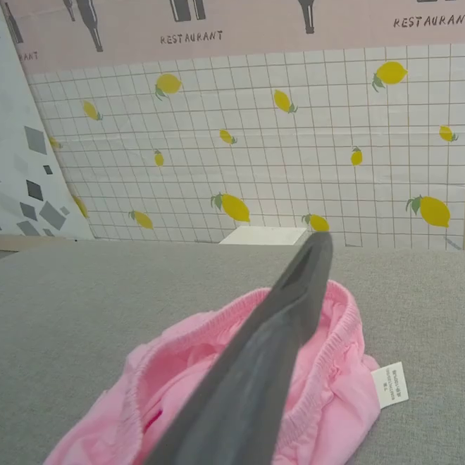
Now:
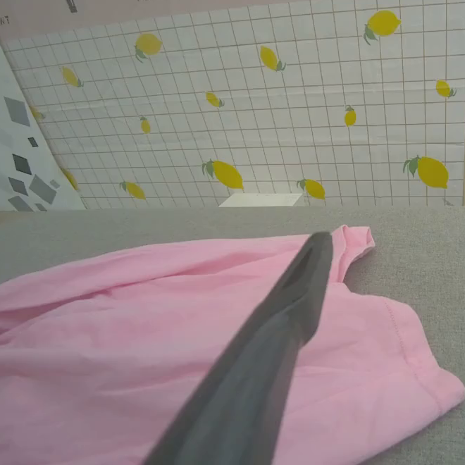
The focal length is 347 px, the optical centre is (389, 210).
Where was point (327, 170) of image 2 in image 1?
[333, 206]
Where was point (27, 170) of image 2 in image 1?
[39, 196]
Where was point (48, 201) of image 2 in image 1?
[57, 227]
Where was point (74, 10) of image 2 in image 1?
[100, 49]
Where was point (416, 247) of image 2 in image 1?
[419, 293]
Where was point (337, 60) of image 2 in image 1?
[346, 104]
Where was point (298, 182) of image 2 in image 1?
[303, 216]
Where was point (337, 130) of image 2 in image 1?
[344, 169]
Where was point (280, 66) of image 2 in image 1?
[292, 108]
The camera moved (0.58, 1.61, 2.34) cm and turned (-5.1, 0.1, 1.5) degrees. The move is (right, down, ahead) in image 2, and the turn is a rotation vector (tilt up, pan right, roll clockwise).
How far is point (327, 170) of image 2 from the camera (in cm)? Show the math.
Match in image 1: (333, 206)
Lens distortion: small
With the camera's turn undone = (333, 206) rotated by (5.1, -0.1, -1.5) degrees = (332, 176)
Disparity in y = 176 - 170 = 6 px, too small to triangulate
Estimated depth ≈ 94.0 cm
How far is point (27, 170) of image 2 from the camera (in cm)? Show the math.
Match in image 1: (39, 196)
Lens distortion: too large to triangulate
Estimated depth ≈ 107.6 cm
